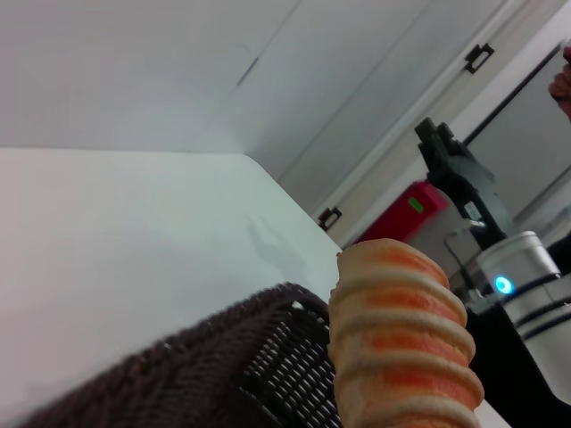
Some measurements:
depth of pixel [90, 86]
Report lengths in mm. Looks like 488 millimeters.
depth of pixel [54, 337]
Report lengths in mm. Looks like 361 millimeters.
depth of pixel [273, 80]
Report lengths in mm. Looks like 725 millimeters.
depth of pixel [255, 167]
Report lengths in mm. Looks like 869 millimeters.
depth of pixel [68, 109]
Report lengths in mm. Looks like 491 millimeters.
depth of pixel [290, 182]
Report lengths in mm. Looks like 1079 millimeters.
